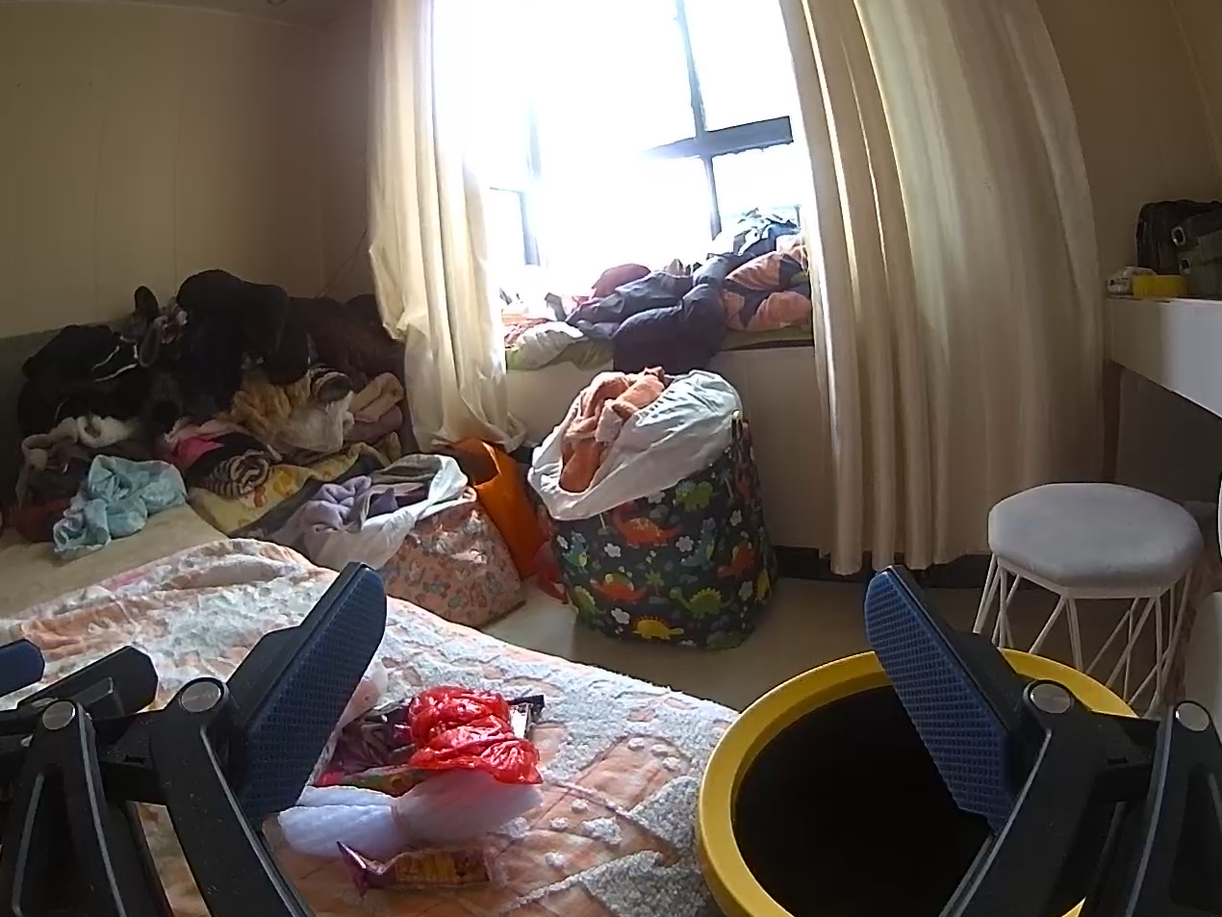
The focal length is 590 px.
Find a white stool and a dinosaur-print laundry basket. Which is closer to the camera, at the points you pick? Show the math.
White stool: at (1088, 542), depth ≈ 58.7 cm
Dinosaur-print laundry basket: at (676, 564), depth ≈ 122.4 cm
Comparison: 58.7 < 122.4
Answer: white stool
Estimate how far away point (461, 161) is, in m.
1.774
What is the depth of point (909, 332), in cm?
116.1
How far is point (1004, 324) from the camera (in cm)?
106.8
